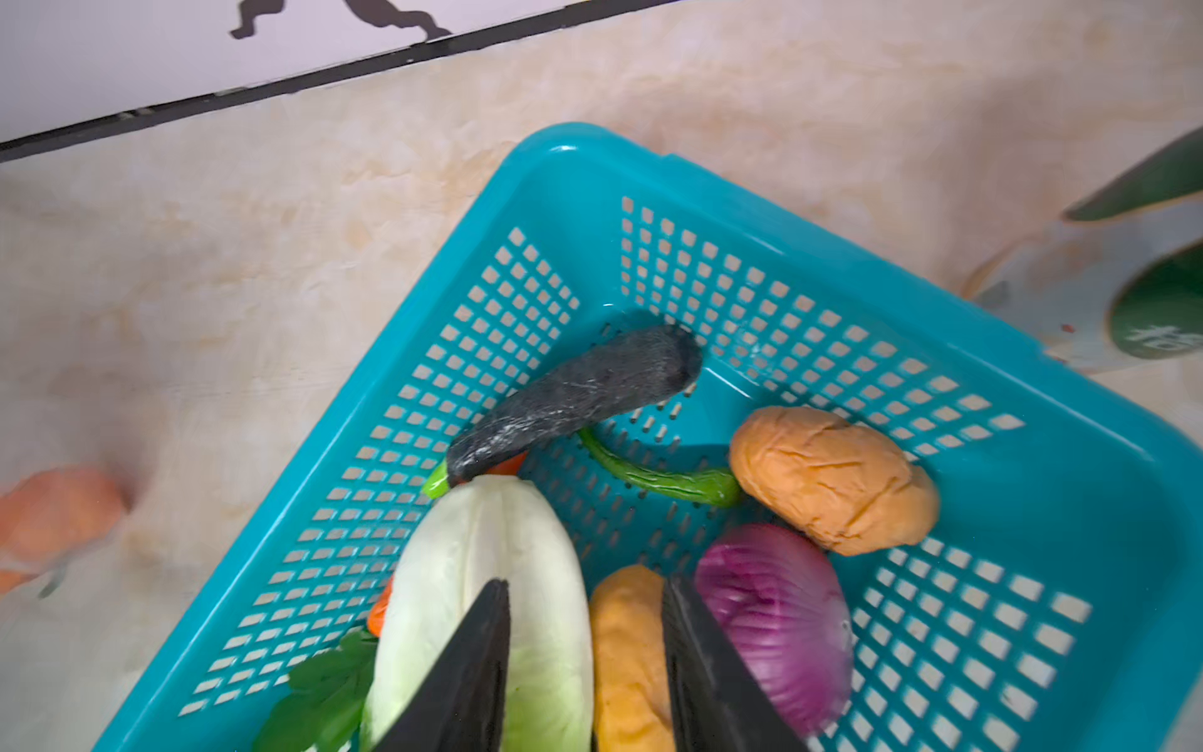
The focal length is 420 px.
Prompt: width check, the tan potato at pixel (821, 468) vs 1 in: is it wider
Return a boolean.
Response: True

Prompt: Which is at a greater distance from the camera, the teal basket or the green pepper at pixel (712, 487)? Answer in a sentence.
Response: The green pepper is the more distant one.

